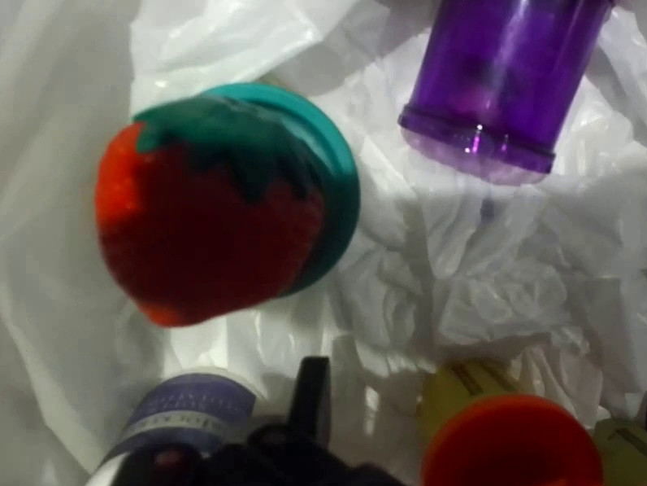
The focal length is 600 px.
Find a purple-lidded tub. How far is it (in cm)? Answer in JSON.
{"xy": [509, 45], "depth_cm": 15.0}
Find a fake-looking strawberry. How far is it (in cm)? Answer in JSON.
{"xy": [209, 198], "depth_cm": 10.2}
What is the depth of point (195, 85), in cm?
14.3
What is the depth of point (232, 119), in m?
0.107
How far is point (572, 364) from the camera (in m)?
0.201
